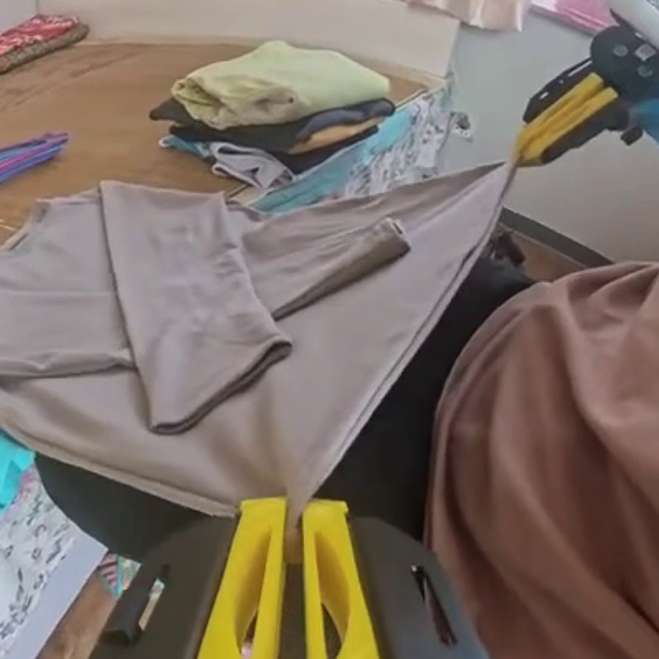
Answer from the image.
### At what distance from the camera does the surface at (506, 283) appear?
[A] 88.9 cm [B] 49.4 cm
[B]

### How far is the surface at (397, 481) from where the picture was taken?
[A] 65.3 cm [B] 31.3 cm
[B]

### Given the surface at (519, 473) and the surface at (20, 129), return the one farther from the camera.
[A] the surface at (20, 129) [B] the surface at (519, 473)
[A]

